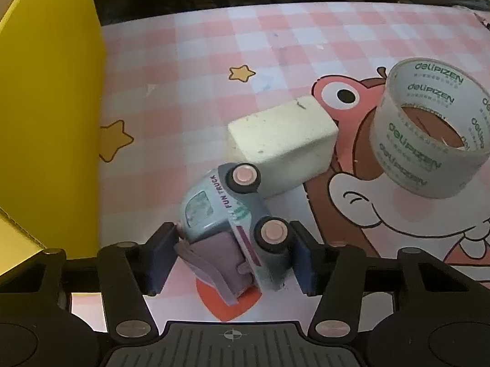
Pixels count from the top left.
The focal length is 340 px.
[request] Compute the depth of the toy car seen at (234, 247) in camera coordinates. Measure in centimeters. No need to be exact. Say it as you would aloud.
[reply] thirteen centimetres
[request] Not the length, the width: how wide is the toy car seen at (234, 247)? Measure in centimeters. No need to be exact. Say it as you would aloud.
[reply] four centimetres
